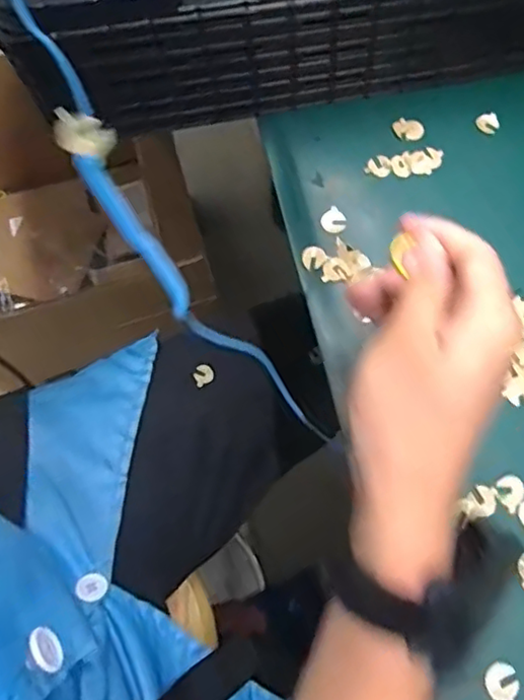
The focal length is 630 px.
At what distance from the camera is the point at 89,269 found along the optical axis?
1.01 meters

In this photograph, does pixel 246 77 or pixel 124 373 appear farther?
pixel 124 373

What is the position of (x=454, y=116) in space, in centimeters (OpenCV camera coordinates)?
(15.3, -18.6, 46.4)

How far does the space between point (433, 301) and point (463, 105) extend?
243mm

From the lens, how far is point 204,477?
585 mm

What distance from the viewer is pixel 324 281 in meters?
0.44

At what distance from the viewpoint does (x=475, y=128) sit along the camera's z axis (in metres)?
0.46

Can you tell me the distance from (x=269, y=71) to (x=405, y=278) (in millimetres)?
211

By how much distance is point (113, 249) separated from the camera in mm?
1073

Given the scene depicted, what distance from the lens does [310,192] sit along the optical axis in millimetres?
454

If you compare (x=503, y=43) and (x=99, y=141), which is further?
(x=503, y=43)

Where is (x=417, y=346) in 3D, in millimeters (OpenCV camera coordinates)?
(73, -2, 294)

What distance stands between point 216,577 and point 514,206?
745 millimetres

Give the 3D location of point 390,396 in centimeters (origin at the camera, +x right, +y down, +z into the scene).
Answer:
(5.9, 2.0, 28.7)

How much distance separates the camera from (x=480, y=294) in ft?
0.97

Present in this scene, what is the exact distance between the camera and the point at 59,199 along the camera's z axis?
1080 millimetres

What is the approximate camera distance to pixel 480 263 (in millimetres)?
305

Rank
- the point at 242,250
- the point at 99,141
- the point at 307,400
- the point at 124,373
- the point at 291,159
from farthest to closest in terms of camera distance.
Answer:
the point at 242,250
the point at 307,400
the point at 124,373
the point at 291,159
the point at 99,141

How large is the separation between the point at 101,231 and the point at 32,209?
11.9 centimetres

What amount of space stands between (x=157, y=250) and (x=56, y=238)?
725 mm

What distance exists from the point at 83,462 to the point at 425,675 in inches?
13.05

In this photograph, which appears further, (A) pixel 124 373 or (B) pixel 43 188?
(B) pixel 43 188

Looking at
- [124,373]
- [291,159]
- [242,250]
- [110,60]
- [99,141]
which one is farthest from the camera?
[242,250]
